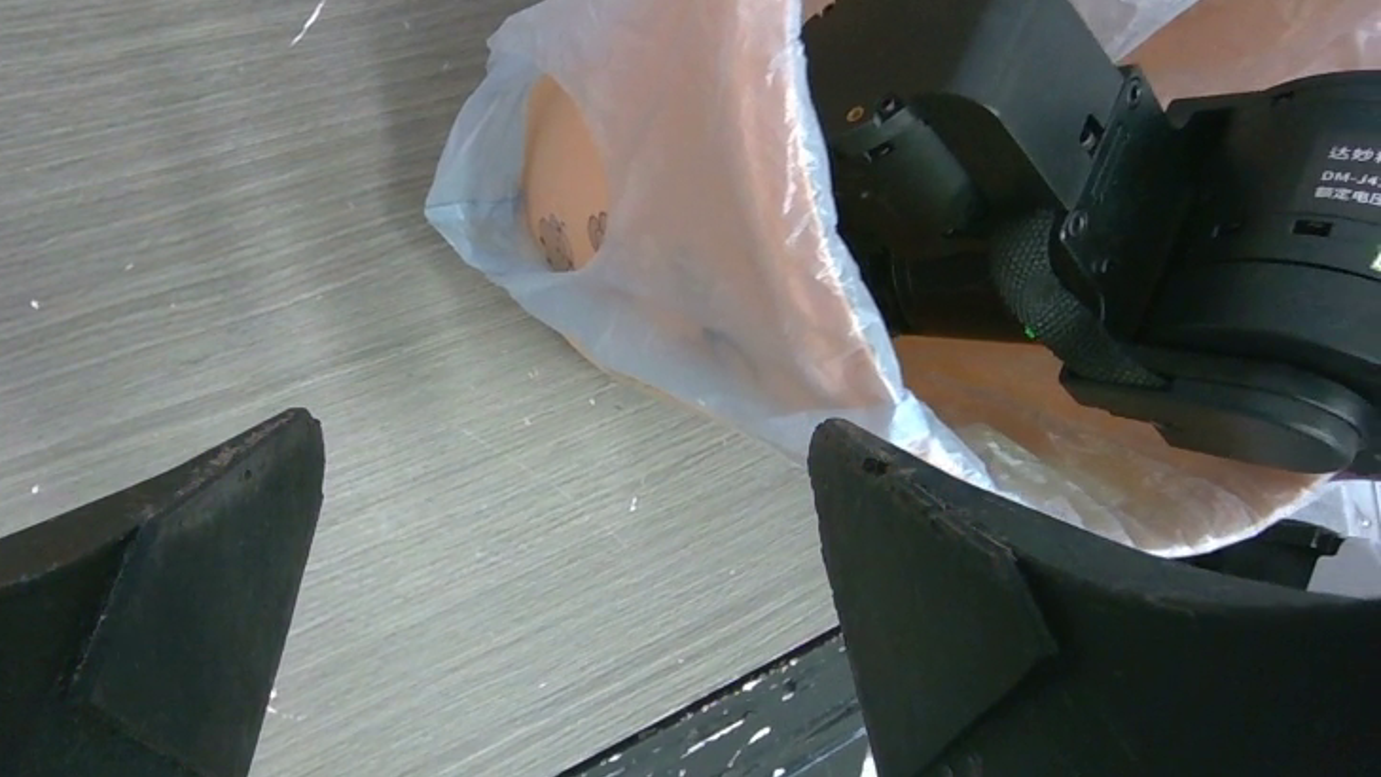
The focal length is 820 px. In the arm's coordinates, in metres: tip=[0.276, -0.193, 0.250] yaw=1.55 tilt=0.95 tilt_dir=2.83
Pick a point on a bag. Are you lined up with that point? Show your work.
Bag: at (629, 198)
Spot straight below the gripper: (379, 381)
Gap right in the picture ~ 0.034 m
Gap up in the picture ~ 0.053 m
Picture right, in the arm's axes = (cos(yaw), sin(yaw)) = (cos(1.55), sin(1.55)) = (0.021, 1.000)
Picture up, in the arm's axes = (-sin(yaw), cos(yaw)) = (-1.000, 0.021)
Move = gap right * picture right + gap up * picture up = 0.034 * (0.021, 1.000) + 0.053 * (-1.000, 0.021) = (-0.052, 0.035) m
Target = tip + move = (0.276, -0.193) + (-0.052, 0.035) = (0.224, -0.158) m
Length of the move = sqrt((-0.052)**2 + 0.035**2) = 0.063 m
Lined up (within 0.02 m)? 0.063 >= 0.02, so no
